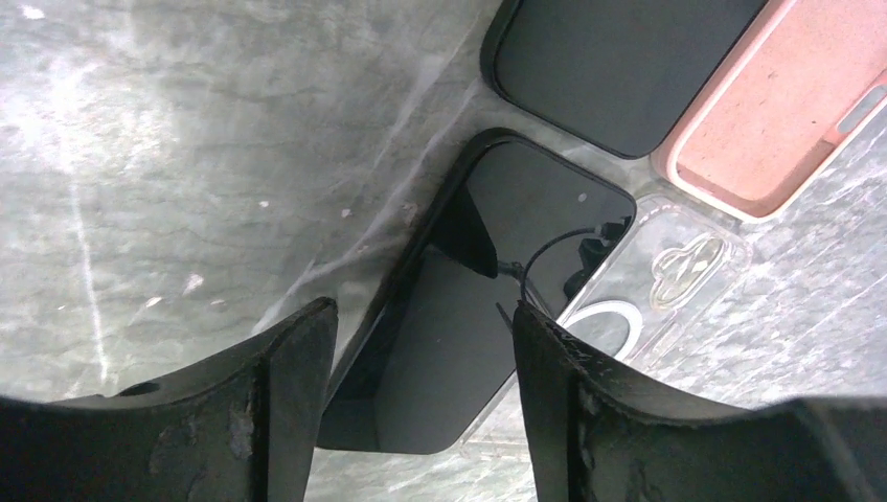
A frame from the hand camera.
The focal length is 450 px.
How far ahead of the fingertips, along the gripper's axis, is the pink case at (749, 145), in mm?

About 56 mm, forward only.

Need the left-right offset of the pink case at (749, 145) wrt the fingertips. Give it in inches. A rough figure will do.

Something like 5 in right.

